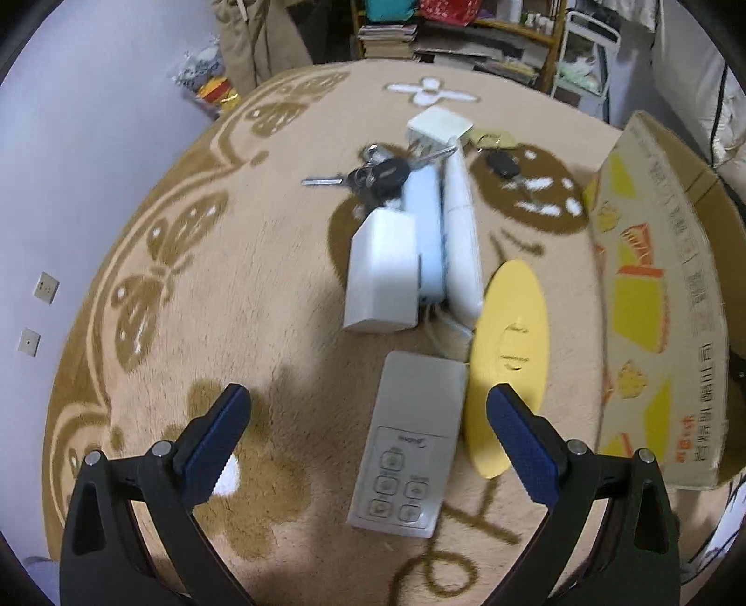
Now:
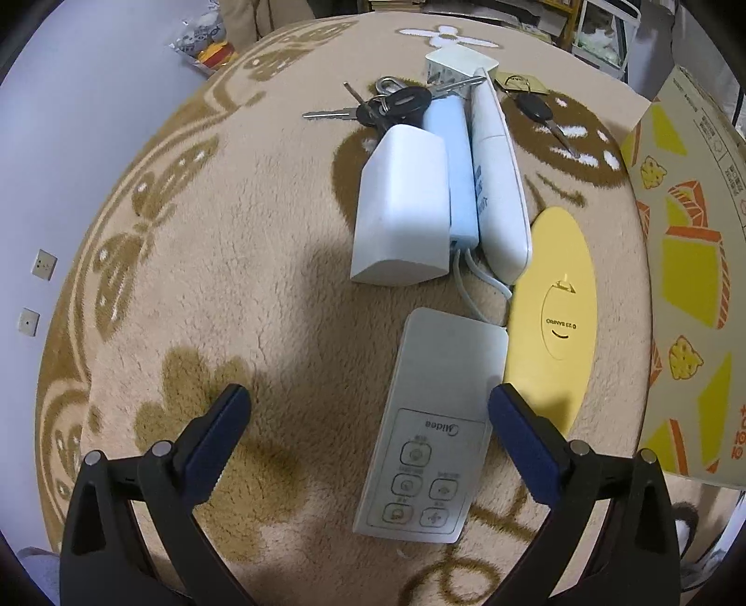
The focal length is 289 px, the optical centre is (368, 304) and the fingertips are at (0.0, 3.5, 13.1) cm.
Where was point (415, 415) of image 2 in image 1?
[390, 431]
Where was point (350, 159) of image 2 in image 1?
[343, 225]
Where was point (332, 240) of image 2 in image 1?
[328, 296]
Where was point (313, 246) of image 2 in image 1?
[313, 302]
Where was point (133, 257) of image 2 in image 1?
[153, 298]
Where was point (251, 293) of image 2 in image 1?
[264, 338]
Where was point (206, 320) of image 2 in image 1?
[227, 357]
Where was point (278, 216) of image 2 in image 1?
[284, 274]
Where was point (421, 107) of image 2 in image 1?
[401, 179]
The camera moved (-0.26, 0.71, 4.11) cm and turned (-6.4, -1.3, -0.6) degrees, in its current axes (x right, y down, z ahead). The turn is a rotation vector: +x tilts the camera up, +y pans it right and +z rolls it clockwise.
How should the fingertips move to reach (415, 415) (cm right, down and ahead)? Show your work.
In image 1: (390, 431)
Lens distortion: too large to triangulate
Depth: about 11.1 cm
Right of the camera: about 1.9 cm
Down from the camera: about 4.6 cm
From the fingertips = (right, down, depth) - fingertips = (1.9, 4.6, 11.1) - (0.0, 3.5, 13.1) = (1.9, 1.1, -2.0) cm
Between the fingers? yes
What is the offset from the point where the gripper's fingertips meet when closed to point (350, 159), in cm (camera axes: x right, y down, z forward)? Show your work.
In image 1: (343, 225)
Lens distortion: too large to triangulate
Depth: about 16.1 cm
Right of the camera: about -1.1 cm
Down from the camera: about -8.9 cm
From the fingertips = (right, down, depth) - fingertips = (-1.1, -8.9, 16.1) - (0.0, 3.5, 13.1) = (-1.1, -12.4, 3.0) cm
Between the fingers? no
